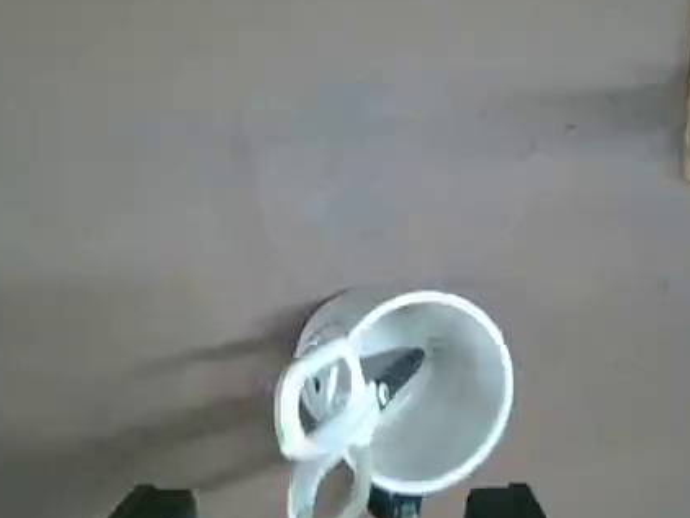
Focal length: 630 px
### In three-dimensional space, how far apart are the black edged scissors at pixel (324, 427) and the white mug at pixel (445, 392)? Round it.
5 inches

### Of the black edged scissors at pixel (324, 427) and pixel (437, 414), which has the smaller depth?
the black edged scissors at pixel (324, 427)

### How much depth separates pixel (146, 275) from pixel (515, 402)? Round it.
3 inches

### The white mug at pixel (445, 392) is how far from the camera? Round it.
13 inches

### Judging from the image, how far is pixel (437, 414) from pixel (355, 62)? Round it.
8 inches

